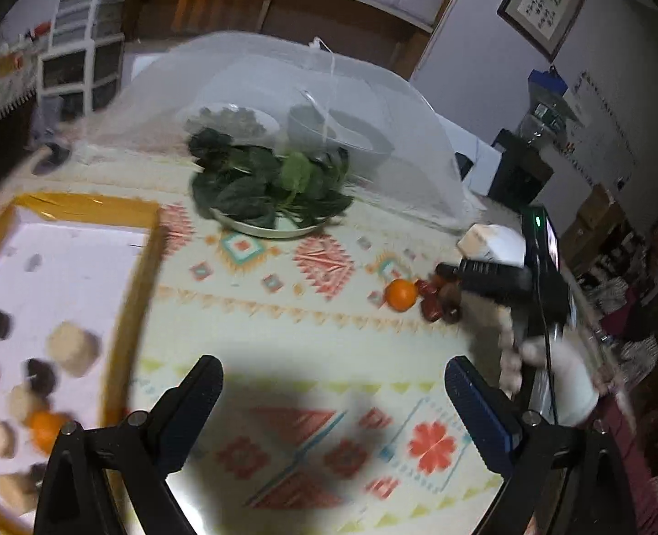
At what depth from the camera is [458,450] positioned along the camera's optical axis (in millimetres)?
203

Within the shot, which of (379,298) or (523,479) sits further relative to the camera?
(379,298)

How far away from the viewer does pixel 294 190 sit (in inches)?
11.74

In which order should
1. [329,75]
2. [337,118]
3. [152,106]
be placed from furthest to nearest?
[337,118]
[329,75]
[152,106]

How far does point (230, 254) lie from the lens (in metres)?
0.27

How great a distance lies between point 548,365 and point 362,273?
0.725 ft

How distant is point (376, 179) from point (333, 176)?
0.10 meters

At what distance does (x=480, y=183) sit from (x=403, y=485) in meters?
1.06

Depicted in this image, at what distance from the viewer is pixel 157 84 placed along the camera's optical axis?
1.021 feet

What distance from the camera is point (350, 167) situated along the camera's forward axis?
0.38 metres

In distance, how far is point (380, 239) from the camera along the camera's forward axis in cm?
37.7

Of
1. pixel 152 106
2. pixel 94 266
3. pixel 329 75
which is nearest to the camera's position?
pixel 94 266

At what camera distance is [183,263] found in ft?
0.81

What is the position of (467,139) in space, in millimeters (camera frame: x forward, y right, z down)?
(854, 499, -471)

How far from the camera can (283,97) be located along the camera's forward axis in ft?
1.43

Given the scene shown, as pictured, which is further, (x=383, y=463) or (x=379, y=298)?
(x=379, y=298)

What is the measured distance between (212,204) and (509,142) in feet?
5.41

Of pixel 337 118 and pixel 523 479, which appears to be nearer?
pixel 523 479

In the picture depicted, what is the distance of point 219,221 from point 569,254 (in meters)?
2.92

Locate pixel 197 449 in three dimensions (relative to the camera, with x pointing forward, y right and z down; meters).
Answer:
(0.147, -0.092, 0.123)

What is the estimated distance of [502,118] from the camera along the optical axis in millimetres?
1257

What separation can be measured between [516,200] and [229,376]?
5.703ft

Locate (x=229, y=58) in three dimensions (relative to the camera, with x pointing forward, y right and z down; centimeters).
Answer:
(34.9, -16.6, -34.8)
